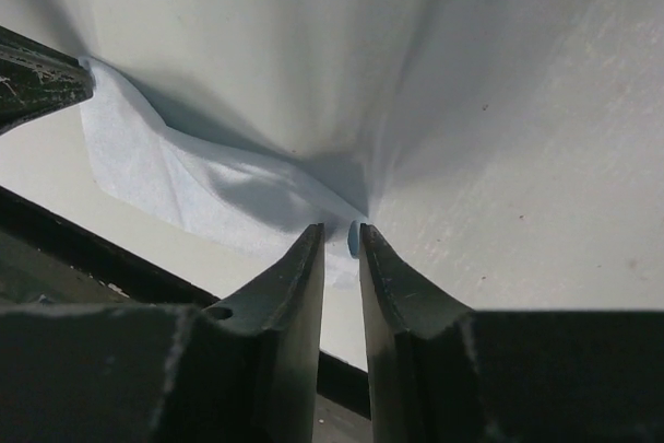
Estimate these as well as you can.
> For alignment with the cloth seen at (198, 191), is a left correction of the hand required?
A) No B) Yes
B
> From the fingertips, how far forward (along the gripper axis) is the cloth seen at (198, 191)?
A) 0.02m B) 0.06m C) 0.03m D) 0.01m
C
